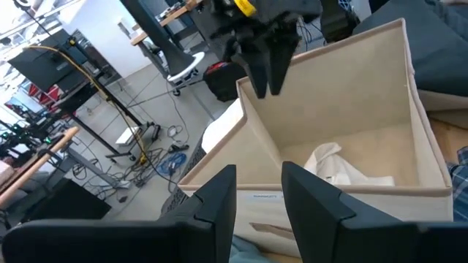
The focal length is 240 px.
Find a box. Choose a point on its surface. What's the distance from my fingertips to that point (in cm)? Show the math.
Where the fingertips would meet: at (257, 175), depth ≈ 11.0 cm
Box: at (351, 125), depth ≈ 48.3 cm
Ahead = object depth − fingertip depth = 48.3 − 11.0 = 37.3 cm
Right of the fingertips ≈ 22.7 cm
Down from the fingertips ≈ -3.6 cm
Straight-line distance = √(ahead² + right² + down²) = √(37.3² + 22.7² + (-3.6)²) = 43.8 cm
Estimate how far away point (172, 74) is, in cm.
204.8
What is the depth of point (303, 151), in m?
0.524
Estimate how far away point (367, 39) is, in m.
0.380
